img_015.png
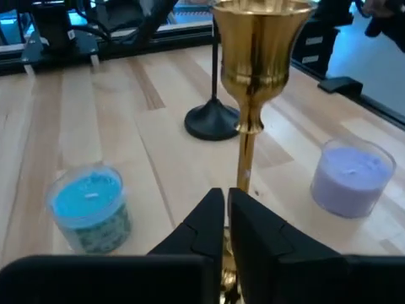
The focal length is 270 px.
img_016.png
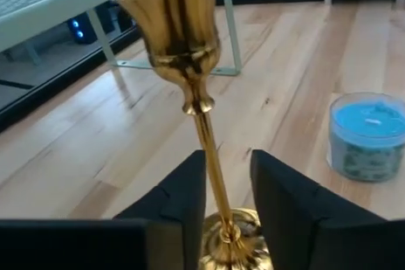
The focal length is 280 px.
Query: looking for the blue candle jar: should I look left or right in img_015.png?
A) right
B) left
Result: B) left
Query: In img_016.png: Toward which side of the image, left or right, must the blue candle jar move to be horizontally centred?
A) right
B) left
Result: B) left
